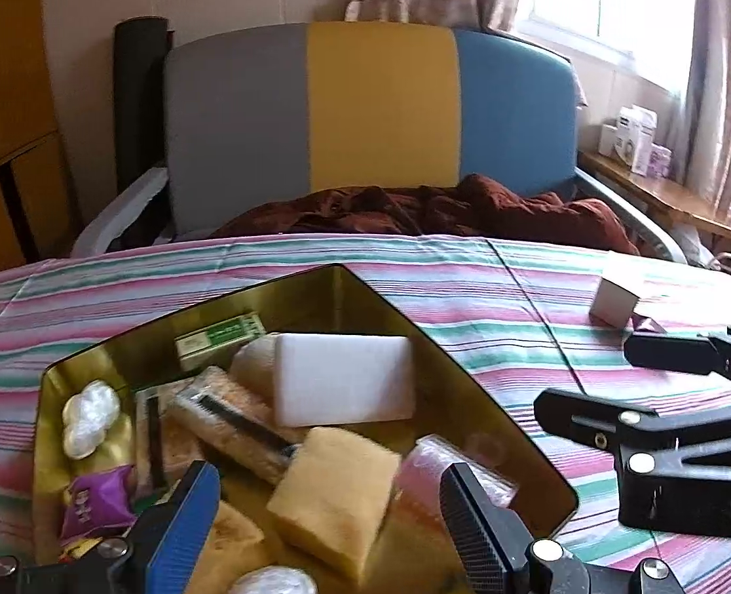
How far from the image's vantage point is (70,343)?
1.103ft

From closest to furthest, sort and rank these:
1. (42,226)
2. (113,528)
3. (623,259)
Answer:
(113,528), (623,259), (42,226)

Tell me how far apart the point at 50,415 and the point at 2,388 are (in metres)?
0.151

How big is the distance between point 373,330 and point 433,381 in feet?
0.241

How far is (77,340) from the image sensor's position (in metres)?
0.341

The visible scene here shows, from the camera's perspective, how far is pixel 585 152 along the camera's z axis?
1243 mm

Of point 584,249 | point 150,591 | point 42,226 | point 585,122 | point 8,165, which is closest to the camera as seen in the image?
point 150,591

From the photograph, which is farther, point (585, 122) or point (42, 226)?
point (585, 122)

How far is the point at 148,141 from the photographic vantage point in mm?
951

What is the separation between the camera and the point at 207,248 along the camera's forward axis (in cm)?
49.4

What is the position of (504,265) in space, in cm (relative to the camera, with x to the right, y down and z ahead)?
(17.5, -4.4, 48.7)

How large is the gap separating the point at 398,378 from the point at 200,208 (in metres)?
0.893

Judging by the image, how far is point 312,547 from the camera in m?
0.171

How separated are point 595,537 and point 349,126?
953mm

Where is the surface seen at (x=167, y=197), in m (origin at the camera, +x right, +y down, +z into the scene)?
(-0.523, -0.286, 0.974)

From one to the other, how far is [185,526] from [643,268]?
0.694 metres

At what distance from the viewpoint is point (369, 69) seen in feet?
2.928

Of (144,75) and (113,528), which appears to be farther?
(144,75)

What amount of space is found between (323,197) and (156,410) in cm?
55.3

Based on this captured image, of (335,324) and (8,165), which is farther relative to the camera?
(8,165)

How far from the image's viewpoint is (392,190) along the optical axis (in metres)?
0.982

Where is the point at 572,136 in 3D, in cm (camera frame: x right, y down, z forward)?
(59.9, -48.0, 99.0)

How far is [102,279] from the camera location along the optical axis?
44.3 centimetres
